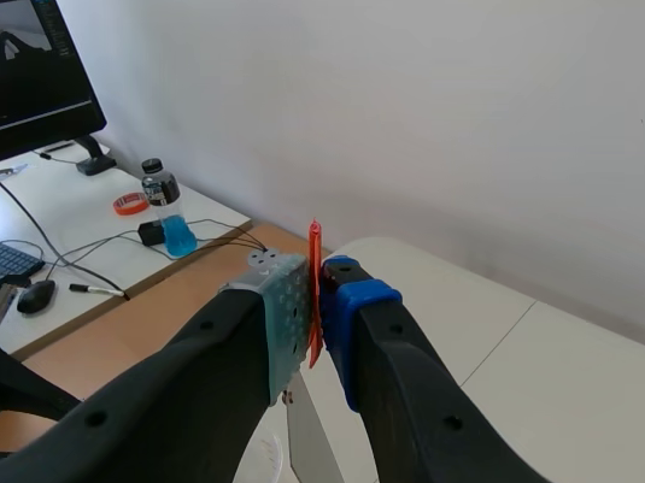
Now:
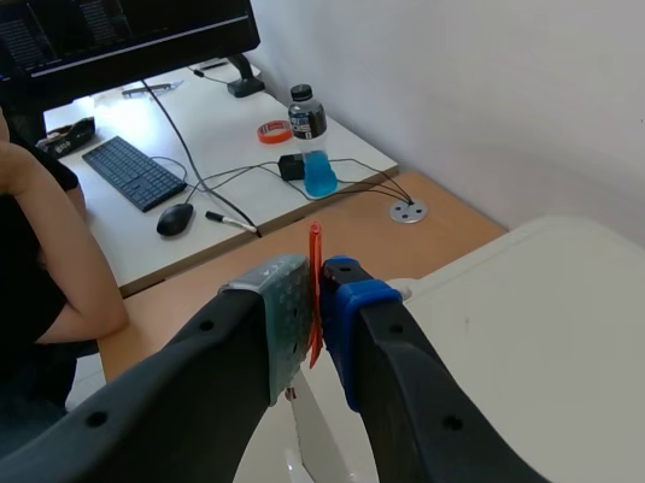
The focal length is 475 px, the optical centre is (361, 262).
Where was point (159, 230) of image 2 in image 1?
[20, 309]
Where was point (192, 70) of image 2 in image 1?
[37, 153]
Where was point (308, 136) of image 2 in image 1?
[163, 203]
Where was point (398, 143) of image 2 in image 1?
[248, 201]
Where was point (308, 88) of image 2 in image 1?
[157, 161]
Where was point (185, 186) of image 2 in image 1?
[43, 264]
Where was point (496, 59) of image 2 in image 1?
[311, 126]
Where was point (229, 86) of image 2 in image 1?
[78, 165]
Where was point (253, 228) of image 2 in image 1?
[120, 292]
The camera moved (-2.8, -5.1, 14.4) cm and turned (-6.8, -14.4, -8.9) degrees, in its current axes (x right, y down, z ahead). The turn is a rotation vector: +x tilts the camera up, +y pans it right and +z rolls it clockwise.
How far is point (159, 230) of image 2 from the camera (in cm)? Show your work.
Match in image 1: (20, 309)
Lens distortion: too large to triangulate
Estimated depth ≈ 94.8 cm
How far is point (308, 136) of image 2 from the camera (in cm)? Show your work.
Match in image 1: (163, 203)
Lens distortion: small
With the camera's turn undone = (163, 203) rotated by (6.8, 14.4, 8.9) degrees = (304, 131)
Shift in y = 131 − 136 = -5 px, too small to triangulate
Estimated depth ≈ 90.7 cm
